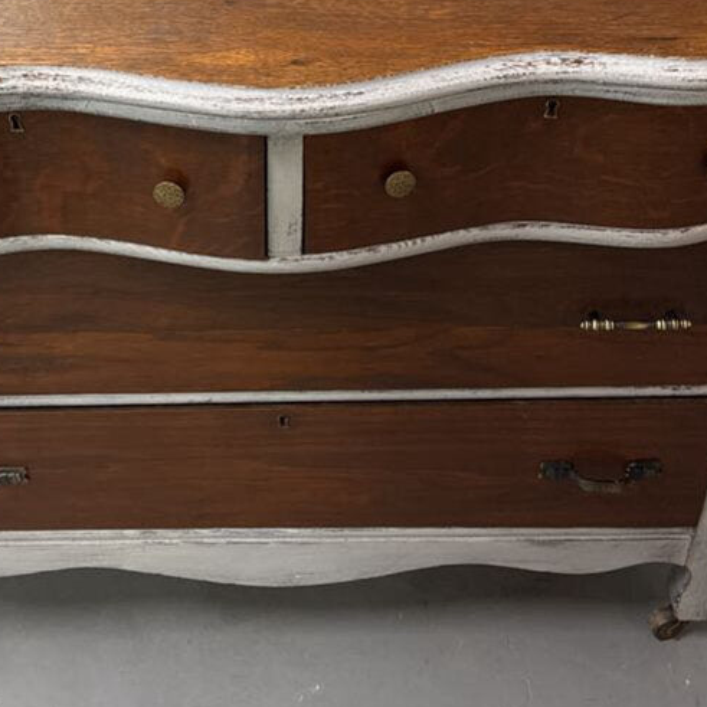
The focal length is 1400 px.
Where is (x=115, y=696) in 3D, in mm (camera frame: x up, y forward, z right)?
(-462, 1921, -322)

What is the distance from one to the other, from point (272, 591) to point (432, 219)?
79 centimetres

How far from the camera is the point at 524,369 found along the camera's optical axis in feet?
5.49

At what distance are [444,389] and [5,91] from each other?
2.15 feet

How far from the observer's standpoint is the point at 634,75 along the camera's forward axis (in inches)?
52.8

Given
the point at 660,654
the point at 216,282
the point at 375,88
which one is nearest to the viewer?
the point at 375,88

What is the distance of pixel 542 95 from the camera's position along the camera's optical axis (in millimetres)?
1377

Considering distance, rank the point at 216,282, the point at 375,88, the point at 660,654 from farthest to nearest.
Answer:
the point at 660,654, the point at 216,282, the point at 375,88

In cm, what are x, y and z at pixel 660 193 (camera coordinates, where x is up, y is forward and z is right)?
(17, 147, 32)

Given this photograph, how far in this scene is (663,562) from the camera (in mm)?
1988

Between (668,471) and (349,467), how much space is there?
0.40 meters

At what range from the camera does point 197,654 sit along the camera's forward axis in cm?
197

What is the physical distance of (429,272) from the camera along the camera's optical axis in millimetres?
1562

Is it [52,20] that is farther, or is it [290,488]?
[290,488]

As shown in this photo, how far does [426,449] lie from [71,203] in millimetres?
569

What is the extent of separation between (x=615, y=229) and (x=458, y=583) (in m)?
0.75

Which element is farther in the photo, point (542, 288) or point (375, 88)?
point (542, 288)

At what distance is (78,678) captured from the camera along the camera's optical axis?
1.94 m

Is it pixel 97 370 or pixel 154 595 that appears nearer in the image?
pixel 97 370

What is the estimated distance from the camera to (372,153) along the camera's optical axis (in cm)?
140

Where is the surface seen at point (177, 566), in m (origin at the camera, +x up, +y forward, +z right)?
(-0.28, 1.88, -0.23)

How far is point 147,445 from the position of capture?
5.66 ft

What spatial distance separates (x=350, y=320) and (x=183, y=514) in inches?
15.5
